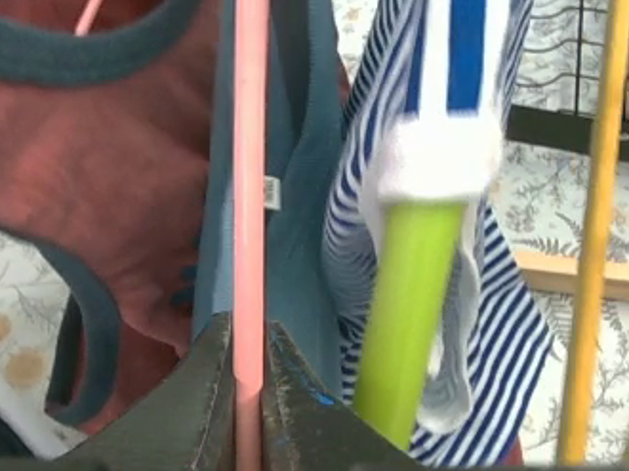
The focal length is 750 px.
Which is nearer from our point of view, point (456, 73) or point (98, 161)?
point (456, 73)

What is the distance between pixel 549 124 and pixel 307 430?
0.517 m

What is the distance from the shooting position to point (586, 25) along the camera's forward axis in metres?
0.646

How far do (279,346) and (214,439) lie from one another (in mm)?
31

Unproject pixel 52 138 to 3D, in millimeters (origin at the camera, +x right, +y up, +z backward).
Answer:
(-73, 27, -203)

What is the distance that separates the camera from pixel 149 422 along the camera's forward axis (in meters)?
0.088

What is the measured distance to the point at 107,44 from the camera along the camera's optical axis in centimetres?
21.9

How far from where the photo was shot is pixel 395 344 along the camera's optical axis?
0.125 m

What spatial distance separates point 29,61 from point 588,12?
22.53 inches

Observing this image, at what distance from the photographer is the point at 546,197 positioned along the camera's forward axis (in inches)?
23.61

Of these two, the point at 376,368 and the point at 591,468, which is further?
the point at 376,368

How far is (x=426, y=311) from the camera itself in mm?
124

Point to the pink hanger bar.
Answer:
(252, 65)

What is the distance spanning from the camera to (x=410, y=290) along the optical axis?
0.400ft

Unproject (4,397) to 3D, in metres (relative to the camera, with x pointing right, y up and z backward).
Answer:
(-0.182, -0.095, -0.424)

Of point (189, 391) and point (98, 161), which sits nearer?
point (189, 391)

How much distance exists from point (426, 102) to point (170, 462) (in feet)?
0.219

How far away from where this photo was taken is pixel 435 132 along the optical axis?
0.378 ft
